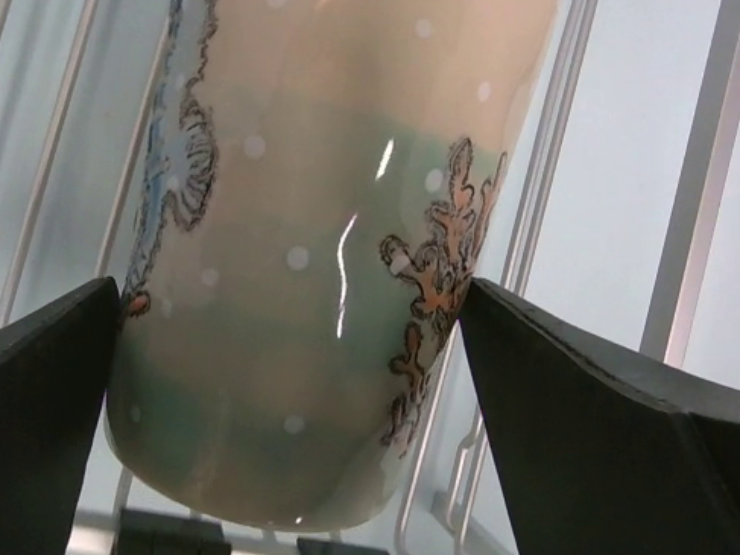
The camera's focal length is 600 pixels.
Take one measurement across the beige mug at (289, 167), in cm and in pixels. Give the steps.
Real size: about 7.4 cm
Opposite edges: (146, 138), (491, 209)
Size in the image = sqrt((491 - 146)^2 + (209 - 138)^2) = 352 px
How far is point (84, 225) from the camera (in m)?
0.220
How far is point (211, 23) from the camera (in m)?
0.110
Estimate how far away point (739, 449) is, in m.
0.056
